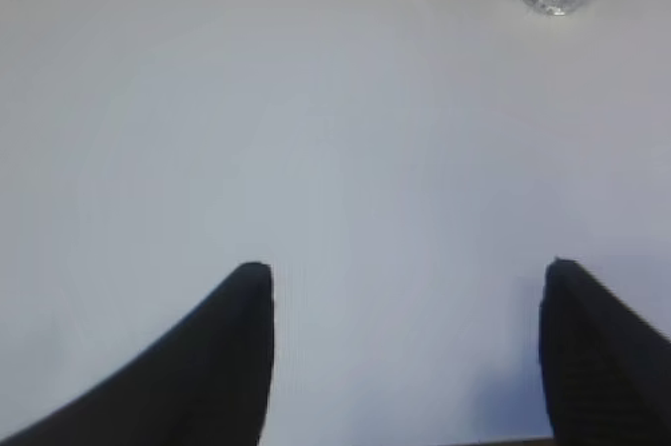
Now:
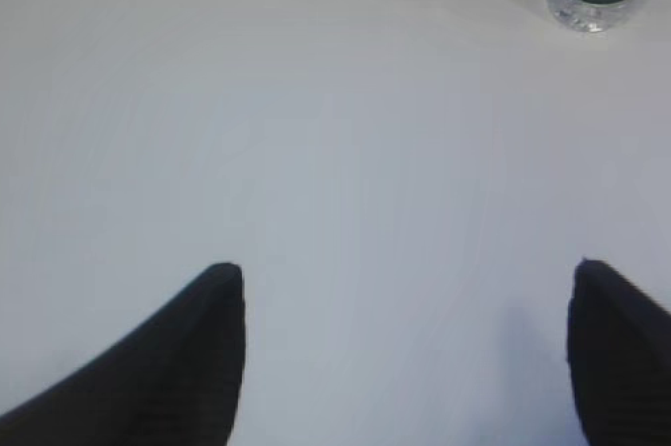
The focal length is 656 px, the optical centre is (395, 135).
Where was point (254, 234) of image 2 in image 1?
[247, 202]
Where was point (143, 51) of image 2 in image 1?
[138, 28]
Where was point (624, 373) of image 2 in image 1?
on the gripper
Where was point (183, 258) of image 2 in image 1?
[184, 223]
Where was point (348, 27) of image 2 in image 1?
[331, 7]
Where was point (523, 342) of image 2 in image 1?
[485, 296]
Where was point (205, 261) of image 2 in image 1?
[203, 226]
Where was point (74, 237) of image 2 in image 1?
[83, 204]
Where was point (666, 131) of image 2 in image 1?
[618, 109]
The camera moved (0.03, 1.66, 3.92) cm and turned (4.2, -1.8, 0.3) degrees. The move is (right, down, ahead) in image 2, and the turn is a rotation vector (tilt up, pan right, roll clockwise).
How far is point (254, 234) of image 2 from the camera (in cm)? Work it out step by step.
Match in image 1: (247, 202)
Lens distortion: small
Corrected for the turn = (247, 202) rotated by (-4.2, 1.8, -0.3) degrees = (268, 251)
Disparity in y = 251 - 234 = 17 px
Pixels from centre = 251 - 135 = 116 px
Depth = (focal length * move down - pixels from centre * move ahead) / disparity = (656 * 1.66 - 116 * 3.92) / 17 = (1088.96 - 454.72) / 17 = 634.24 / 17 = 37.3 cm
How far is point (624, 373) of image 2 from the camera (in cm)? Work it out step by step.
Match in image 1: it moves with the camera, so can't triangulate
Depth by eye ~ 9.4 cm
